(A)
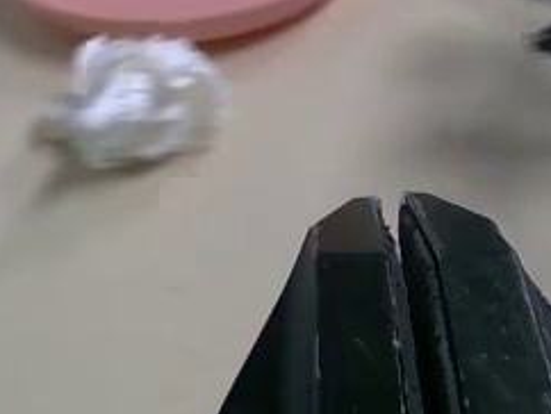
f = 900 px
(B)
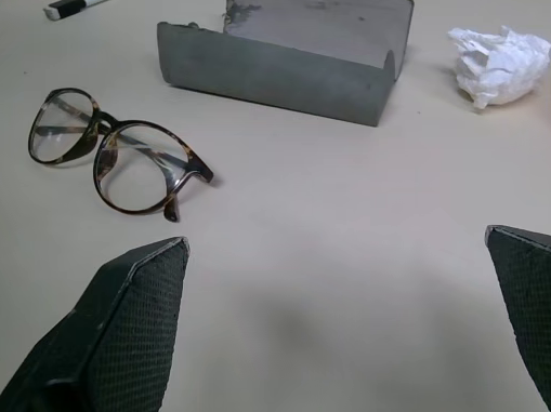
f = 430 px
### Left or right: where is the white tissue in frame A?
Left

